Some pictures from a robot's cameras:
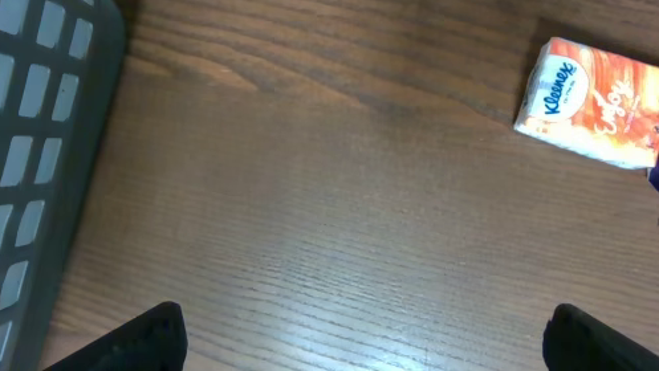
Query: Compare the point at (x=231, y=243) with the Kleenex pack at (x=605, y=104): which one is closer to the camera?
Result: The Kleenex pack at (x=605, y=104)
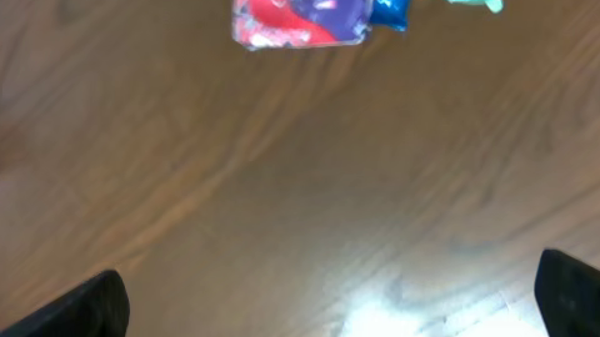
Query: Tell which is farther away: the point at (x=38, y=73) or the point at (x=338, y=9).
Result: The point at (x=38, y=73)
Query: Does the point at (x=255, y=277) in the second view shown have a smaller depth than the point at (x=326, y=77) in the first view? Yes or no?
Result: No
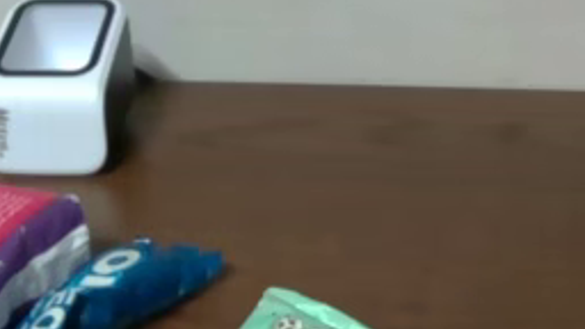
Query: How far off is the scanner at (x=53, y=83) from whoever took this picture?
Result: Approximately 471 millimeters
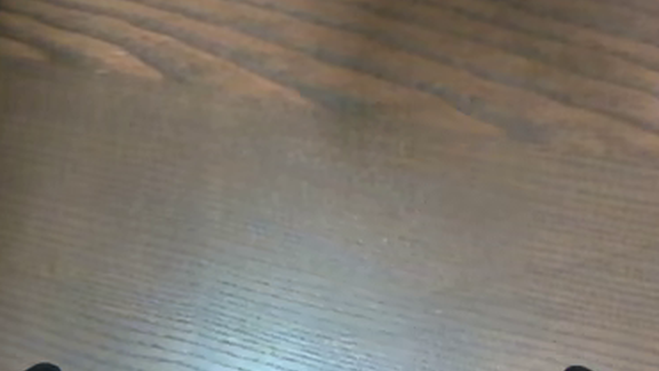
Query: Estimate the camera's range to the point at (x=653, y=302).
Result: Approximately 262 millimeters
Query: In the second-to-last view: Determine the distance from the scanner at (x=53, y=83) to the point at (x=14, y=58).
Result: Approximately 48 millimeters
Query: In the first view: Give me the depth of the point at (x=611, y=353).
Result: Approximately 69 millimeters
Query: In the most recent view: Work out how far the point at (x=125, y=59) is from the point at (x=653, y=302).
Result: Approximately 272 millimeters
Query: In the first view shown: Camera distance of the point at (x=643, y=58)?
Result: Approximately 240 millimeters
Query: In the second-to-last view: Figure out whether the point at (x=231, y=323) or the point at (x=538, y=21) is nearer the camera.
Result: The point at (x=231, y=323)
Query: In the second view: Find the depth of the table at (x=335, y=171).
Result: Approximately 398 millimeters
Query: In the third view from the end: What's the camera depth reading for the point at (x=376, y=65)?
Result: Approximately 379 millimeters
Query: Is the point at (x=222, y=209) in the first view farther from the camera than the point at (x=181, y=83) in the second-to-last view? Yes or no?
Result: No
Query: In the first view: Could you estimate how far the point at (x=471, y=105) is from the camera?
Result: Approximately 259 millimeters
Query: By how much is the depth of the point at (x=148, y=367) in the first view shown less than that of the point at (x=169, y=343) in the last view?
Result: 190 millimeters
